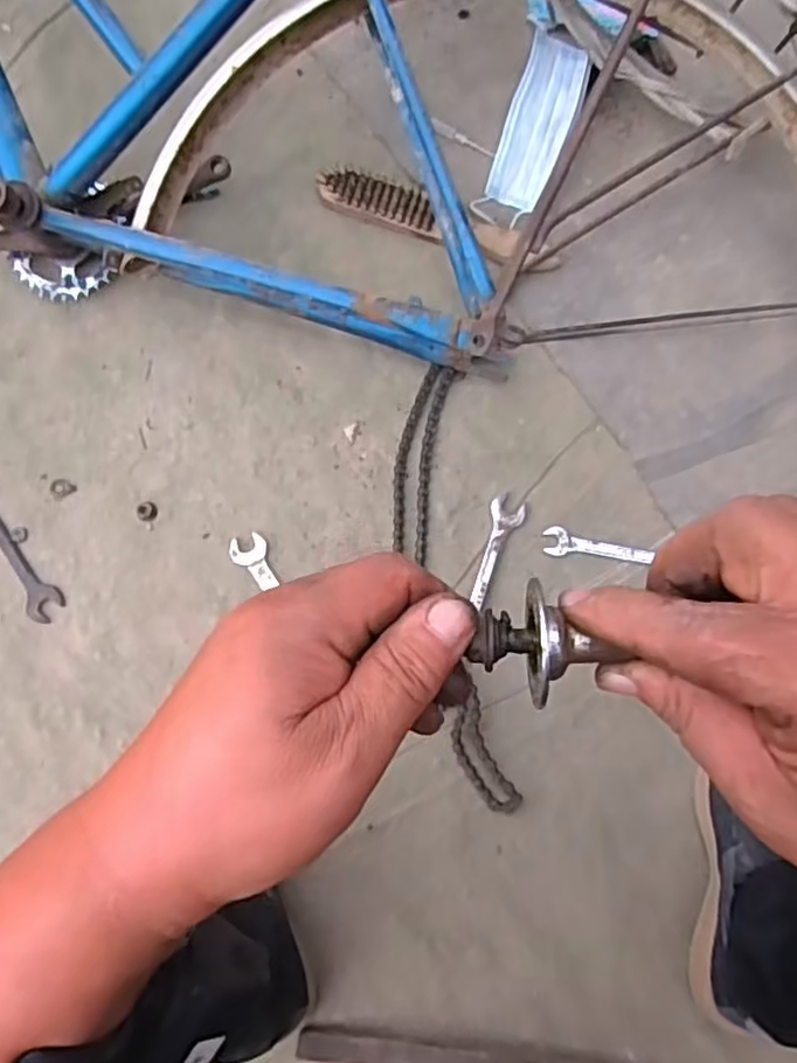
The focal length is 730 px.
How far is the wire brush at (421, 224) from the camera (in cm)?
76.0
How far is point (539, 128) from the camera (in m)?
0.758
